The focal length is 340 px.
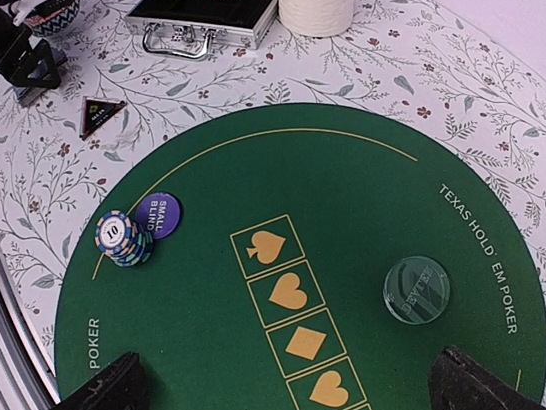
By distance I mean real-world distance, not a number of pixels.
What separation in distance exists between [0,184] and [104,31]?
280 millimetres

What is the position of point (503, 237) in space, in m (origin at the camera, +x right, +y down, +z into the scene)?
(0.230, 0.034, 0.286)

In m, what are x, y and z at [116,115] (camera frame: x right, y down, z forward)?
(-0.188, -0.106, 0.371)

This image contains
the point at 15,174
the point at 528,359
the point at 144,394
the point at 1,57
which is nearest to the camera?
the point at 144,394

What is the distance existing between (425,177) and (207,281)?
230 millimetres

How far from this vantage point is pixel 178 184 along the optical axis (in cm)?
32.6

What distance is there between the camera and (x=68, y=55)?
1.411 ft

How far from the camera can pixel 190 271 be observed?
29.2cm

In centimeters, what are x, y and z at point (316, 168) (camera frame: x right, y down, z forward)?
(4.2, -3.5, 32.6)

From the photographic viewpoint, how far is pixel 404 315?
261mm

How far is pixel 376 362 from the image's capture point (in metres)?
0.252

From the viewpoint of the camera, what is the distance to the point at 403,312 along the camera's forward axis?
0.856ft

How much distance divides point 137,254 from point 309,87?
254 millimetres

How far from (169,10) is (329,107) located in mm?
285

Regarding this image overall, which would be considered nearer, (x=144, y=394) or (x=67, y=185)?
(x=144, y=394)

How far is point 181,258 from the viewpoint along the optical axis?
11.67 inches

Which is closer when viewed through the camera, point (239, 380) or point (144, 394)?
point (144, 394)

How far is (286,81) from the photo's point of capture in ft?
1.233

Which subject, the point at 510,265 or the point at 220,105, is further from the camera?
the point at 220,105

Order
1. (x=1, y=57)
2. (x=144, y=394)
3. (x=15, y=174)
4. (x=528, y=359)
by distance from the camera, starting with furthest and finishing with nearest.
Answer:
1. (x=15, y=174)
2. (x=1, y=57)
3. (x=528, y=359)
4. (x=144, y=394)

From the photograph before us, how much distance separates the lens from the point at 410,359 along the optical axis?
251 mm

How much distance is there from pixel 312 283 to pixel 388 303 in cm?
6.7

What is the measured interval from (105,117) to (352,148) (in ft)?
0.942
